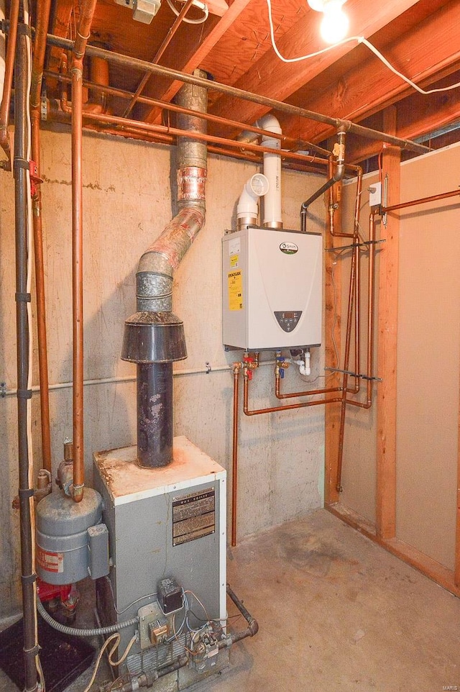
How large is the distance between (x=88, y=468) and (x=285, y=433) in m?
1.21

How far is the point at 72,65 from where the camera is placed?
4.32 feet

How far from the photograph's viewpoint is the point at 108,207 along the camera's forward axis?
6.30ft

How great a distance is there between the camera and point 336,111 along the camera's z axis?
77.4 inches

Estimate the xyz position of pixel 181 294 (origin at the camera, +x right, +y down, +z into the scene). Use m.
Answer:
(-0.26, -0.28, 2.12)

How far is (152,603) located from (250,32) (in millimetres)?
2193

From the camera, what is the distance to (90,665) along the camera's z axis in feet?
5.17

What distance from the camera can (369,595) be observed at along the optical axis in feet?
6.40

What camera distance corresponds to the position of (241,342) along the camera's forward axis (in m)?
2.04

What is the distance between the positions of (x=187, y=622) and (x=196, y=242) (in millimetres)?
1733

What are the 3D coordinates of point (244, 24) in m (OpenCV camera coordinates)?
(0.06, -1.24, 1.52)

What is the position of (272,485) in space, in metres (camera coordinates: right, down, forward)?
(0.27, 0.89, 2.51)

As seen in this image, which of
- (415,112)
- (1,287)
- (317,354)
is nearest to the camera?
(1,287)

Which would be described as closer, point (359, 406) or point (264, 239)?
point (264, 239)

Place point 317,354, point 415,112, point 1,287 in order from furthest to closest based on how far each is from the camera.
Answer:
point 317,354
point 415,112
point 1,287

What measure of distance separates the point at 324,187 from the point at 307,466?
5.71 feet

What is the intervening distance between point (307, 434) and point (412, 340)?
0.91 meters

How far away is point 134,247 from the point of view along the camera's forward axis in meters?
1.99

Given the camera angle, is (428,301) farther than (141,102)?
Yes

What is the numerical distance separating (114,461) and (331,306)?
5.47 feet

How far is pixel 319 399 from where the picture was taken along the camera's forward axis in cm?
266

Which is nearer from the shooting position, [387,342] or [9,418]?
[9,418]

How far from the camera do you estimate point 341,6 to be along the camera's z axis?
1258 mm
